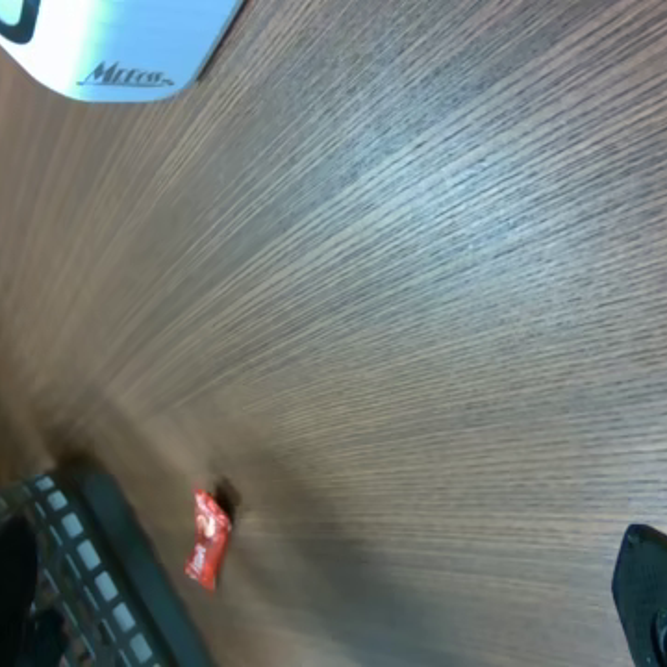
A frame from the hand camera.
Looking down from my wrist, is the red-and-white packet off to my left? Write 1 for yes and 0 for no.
1
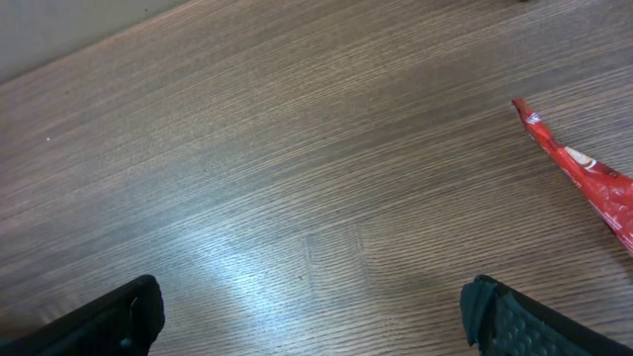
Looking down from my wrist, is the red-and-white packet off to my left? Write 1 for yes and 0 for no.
0
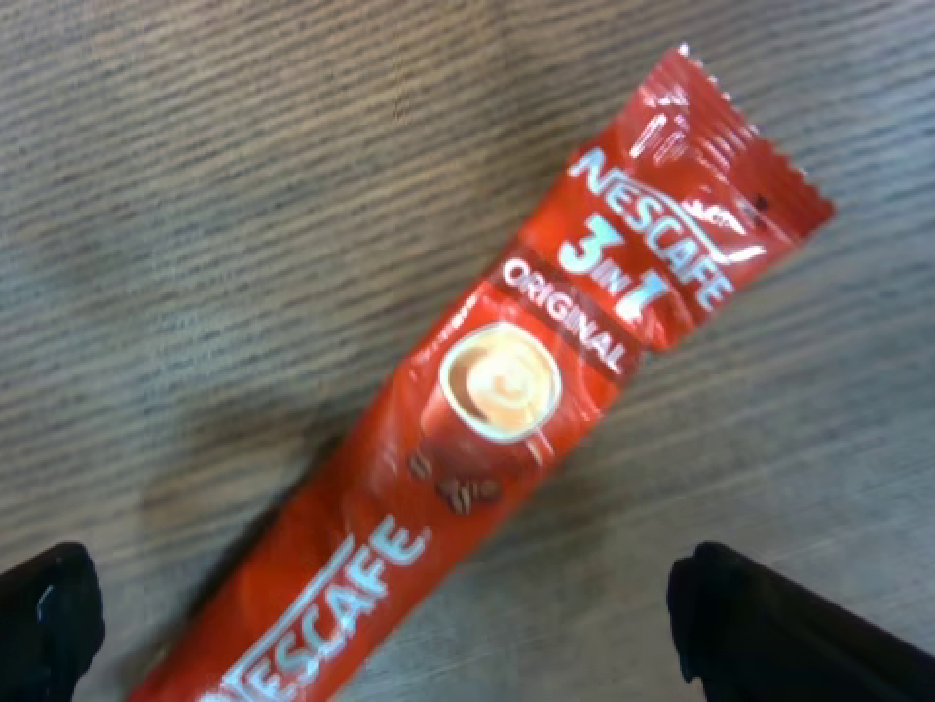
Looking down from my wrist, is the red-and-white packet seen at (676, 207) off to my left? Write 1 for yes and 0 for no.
0
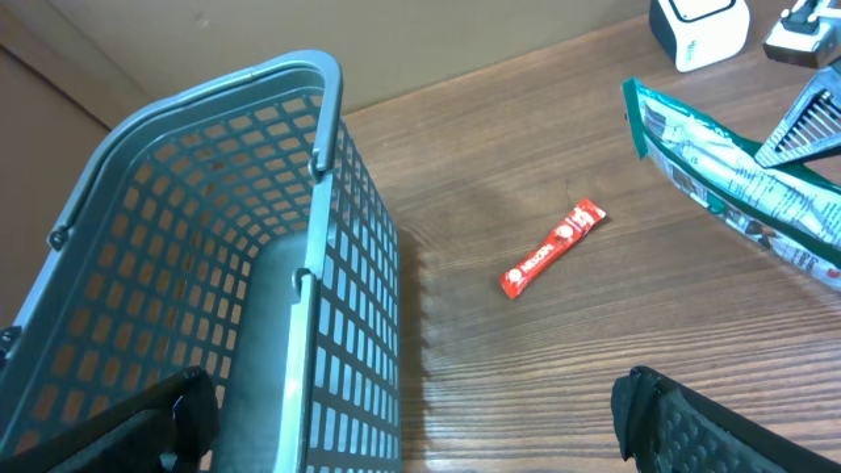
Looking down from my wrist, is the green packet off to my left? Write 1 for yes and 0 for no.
0
